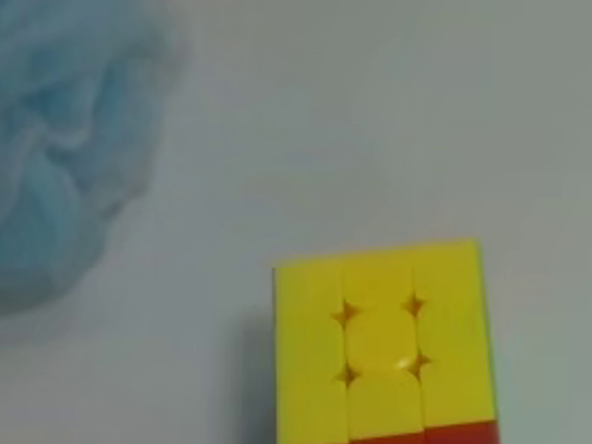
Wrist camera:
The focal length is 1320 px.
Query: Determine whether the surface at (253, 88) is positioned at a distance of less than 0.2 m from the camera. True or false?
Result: false
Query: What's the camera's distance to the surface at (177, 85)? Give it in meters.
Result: Maybe 0.383 m.
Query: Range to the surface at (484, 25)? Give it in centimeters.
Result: It's about 38.1 cm away.
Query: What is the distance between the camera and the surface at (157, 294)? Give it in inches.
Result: 13.5 in, roughly.
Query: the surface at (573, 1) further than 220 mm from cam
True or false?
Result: true
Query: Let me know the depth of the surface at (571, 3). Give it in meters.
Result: 0.381 m.
